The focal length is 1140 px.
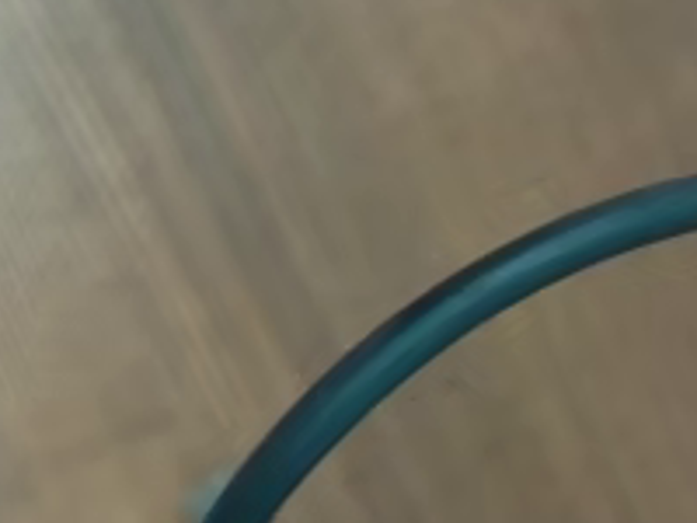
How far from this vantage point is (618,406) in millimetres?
320

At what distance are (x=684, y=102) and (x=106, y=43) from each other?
0.179 metres

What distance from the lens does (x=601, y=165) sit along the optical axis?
0.333 meters

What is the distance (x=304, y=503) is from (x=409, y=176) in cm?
8.9

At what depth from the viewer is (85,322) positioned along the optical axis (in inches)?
9.60

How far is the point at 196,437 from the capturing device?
0.828 feet

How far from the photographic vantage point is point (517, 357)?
305mm

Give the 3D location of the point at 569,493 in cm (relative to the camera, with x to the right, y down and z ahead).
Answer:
(5.6, 6.1, 30.5)

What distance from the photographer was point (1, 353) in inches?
9.14

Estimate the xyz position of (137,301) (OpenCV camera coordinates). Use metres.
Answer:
(-0.048, 0.009, 0.251)

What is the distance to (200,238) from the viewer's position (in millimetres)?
263

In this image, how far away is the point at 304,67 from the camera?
0.288 meters

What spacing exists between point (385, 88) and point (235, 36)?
0.043 metres

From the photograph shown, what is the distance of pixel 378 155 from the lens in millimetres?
294

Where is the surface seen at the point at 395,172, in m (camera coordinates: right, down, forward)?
(0.011, -0.022, 0.296)

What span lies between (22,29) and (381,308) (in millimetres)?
109

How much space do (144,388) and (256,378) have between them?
0.028 meters

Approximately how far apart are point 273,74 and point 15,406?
0.344ft
